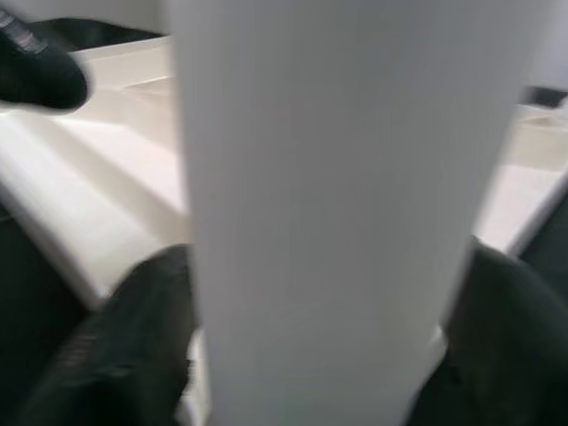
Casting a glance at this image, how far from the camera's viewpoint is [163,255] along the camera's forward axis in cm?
7.6

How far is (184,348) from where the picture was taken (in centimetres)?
7.0

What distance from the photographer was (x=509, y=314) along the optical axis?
68mm

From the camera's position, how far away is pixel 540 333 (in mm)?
63

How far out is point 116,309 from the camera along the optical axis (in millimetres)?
64

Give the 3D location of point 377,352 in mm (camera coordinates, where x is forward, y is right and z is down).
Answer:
(67, 15, 23)

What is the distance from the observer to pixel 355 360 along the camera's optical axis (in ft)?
0.217

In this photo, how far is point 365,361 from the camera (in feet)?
0.219

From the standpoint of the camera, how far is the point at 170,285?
0.223ft

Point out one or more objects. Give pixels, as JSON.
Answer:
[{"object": "leg", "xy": [328, 209]}]
